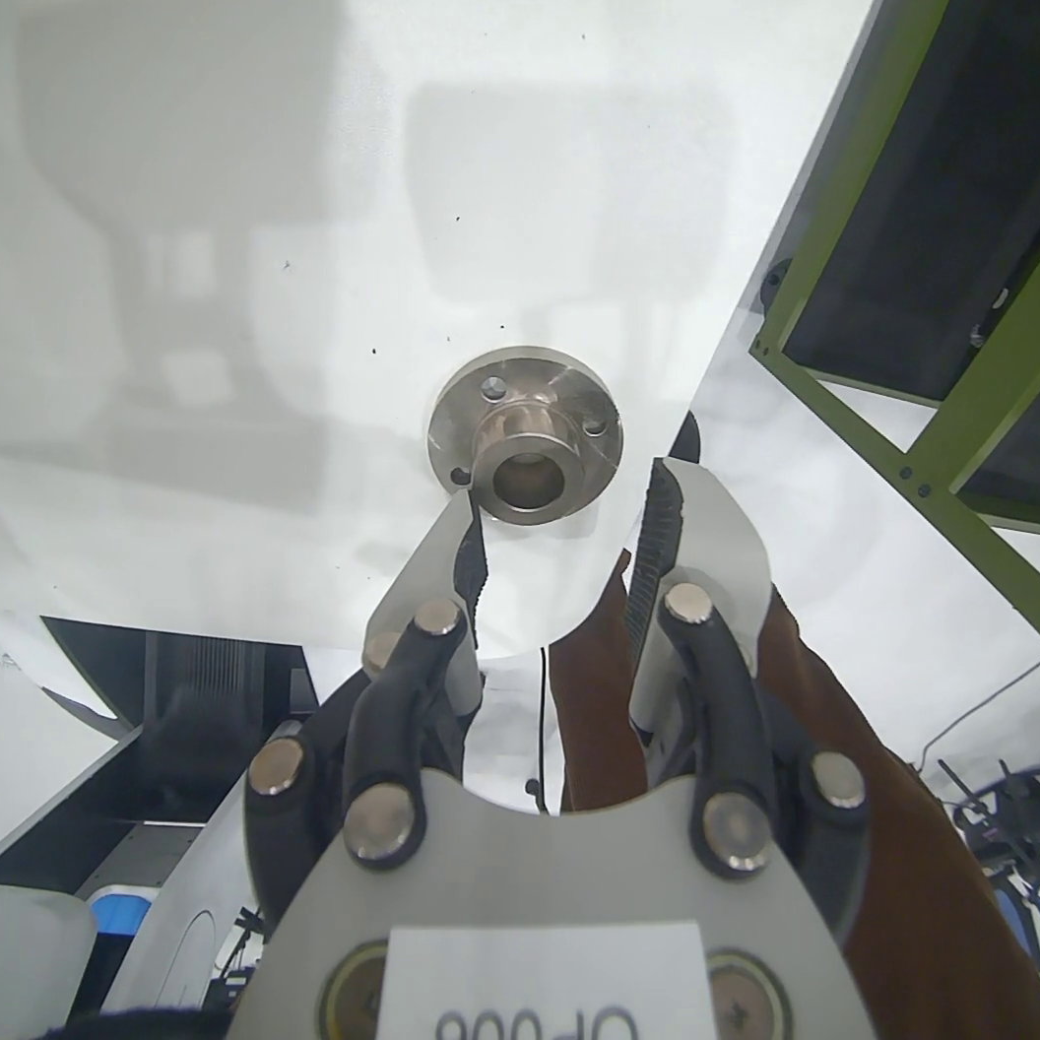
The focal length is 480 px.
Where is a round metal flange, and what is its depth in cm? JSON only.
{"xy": [523, 427], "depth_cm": 12.2}
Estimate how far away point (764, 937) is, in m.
0.048
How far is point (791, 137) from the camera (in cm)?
9.8
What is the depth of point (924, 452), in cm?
39.2
